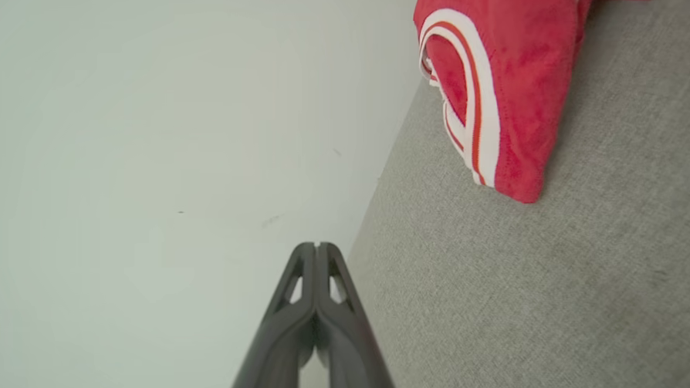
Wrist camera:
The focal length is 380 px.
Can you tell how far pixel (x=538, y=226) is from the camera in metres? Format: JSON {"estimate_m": 0.190}
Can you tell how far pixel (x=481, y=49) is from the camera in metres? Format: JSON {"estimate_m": 0.177}
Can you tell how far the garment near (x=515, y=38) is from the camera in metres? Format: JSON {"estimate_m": 0.153}
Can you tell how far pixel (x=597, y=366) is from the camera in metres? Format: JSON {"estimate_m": 0.144}
